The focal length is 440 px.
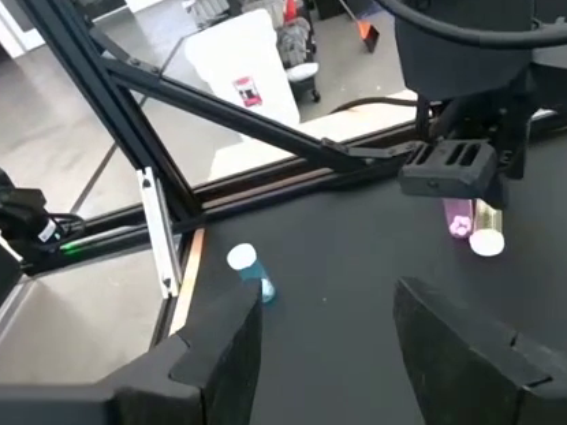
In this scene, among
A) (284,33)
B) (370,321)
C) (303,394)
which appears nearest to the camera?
(303,394)

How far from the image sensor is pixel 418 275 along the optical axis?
39.4 centimetres

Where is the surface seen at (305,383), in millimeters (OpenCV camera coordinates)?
(18, 139, 358)

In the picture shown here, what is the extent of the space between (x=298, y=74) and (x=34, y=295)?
1.778m

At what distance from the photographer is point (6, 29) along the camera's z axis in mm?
5072

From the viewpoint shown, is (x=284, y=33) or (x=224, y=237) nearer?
(x=224, y=237)

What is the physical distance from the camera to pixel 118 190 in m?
2.609

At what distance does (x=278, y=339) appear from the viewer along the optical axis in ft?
1.311

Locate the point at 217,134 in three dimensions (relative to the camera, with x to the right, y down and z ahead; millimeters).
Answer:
(-389, -461, 2632)

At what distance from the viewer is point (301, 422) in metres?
0.335

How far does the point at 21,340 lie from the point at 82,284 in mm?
338

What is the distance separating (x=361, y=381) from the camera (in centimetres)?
34.1

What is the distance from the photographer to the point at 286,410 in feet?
1.137

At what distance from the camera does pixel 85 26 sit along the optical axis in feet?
1.376

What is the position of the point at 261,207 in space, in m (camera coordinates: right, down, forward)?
(-0.027, -0.007, 0.556)

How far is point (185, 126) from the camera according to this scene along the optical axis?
2913mm

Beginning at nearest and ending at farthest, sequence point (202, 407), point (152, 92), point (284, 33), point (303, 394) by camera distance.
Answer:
point (202, 407) < point (303, 394) < point (152, 92) < point (284, 33)

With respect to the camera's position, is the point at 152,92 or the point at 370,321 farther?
the point at 152,92

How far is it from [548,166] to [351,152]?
0.653ft

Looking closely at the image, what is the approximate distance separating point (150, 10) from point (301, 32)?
3407 mm

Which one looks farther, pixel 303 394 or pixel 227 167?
pixel 227 167

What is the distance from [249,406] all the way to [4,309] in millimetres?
2494

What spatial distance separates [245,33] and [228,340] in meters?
2.282
